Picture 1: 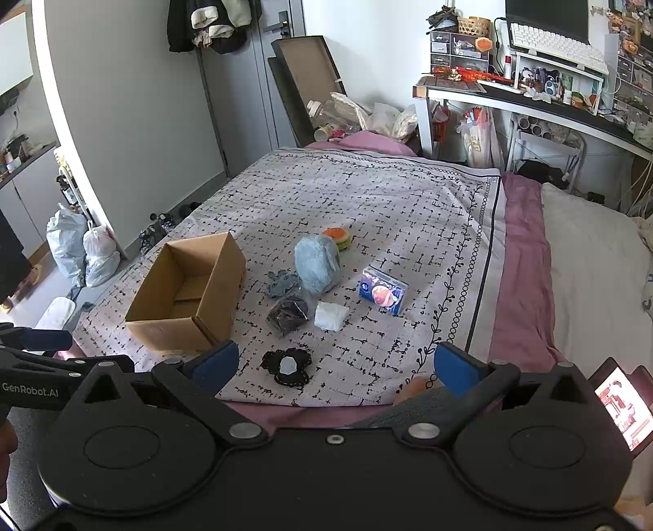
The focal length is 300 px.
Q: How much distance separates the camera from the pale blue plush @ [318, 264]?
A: 0.473 m
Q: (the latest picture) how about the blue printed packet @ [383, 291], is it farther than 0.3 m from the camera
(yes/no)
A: yes
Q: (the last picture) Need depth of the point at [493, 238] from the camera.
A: 0.576 m
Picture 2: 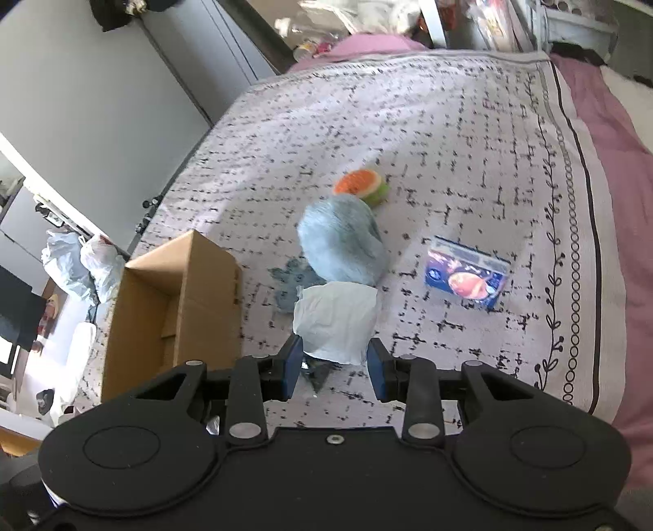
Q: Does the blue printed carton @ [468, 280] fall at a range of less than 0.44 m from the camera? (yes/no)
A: yes
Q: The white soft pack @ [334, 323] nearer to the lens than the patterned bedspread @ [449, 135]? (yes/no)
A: yes
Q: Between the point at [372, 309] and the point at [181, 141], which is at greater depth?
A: the point at [181, 141]
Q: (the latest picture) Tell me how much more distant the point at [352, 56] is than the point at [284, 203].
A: 0.216 m
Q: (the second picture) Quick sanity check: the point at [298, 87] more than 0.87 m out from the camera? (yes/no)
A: no
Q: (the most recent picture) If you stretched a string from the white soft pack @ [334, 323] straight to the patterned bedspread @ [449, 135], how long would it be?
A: 0.351 m
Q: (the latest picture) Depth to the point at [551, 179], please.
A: 0.292 m
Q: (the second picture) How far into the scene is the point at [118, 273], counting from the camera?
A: 1.260 m
